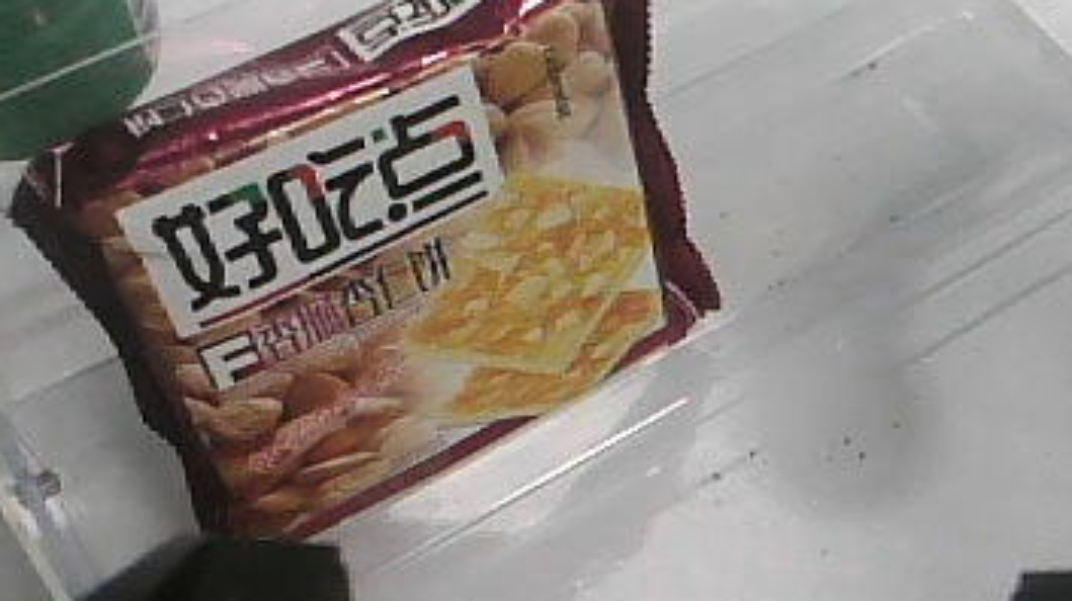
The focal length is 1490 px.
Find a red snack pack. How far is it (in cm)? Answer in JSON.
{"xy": [396, 235], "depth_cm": 34.0}
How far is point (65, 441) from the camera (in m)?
0.410
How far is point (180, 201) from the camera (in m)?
0.305
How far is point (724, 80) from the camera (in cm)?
49.5
